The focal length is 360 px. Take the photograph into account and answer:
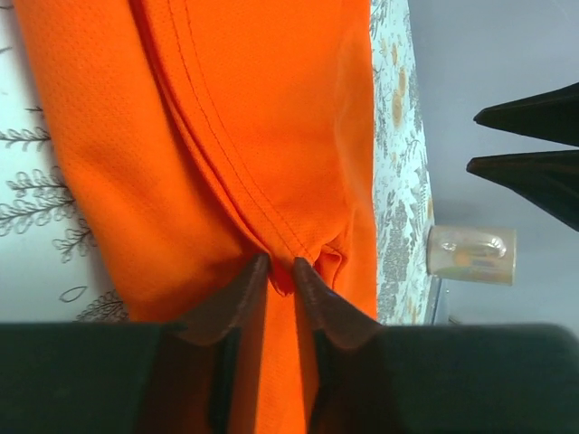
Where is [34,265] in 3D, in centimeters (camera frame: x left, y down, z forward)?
(6.3, 1.2, 8.9)

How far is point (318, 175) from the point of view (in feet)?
0.569

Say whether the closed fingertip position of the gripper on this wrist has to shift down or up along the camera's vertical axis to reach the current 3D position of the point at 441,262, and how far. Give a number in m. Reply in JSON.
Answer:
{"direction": "down", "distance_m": 0.047}

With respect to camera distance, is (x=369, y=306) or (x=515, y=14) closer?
(x=369, y=306)

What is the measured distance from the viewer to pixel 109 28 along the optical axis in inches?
3.62

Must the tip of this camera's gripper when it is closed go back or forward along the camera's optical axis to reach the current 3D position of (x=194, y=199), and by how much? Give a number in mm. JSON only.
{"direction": "back", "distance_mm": 27}

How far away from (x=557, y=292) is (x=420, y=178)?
0.408 metres

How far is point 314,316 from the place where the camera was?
0.083m

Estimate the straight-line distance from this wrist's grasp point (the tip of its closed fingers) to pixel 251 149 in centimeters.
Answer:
4.8

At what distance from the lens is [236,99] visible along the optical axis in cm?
13.6

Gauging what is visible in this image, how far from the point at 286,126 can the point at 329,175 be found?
0.037 m

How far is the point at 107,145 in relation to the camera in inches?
3.73

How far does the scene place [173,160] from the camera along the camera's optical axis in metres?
0.114

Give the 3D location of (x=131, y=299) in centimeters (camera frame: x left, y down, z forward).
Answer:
(4.6, 2.4, 10.7)

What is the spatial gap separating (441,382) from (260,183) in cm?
12.0

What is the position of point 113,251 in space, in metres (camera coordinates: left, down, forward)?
(0.048, 0.009, 0.101)

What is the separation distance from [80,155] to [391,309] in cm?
35.7

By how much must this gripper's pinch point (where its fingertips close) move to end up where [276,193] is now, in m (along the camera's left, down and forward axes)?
(0.001, -0.030, 0.001)

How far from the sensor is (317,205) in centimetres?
16.6

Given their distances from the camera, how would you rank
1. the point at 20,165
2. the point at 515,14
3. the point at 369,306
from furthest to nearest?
the point at 515,14
the point at 369,306
the point at 20,165

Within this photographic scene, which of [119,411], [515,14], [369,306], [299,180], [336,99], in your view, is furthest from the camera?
[515,14]

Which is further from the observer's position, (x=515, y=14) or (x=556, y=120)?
(x=515, y=14)

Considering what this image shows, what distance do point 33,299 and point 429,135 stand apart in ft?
1.820

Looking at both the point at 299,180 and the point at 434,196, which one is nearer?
the point at 299,180

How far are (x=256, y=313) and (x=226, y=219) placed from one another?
5.6cm

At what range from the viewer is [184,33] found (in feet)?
0.371

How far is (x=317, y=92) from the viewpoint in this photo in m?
0.172
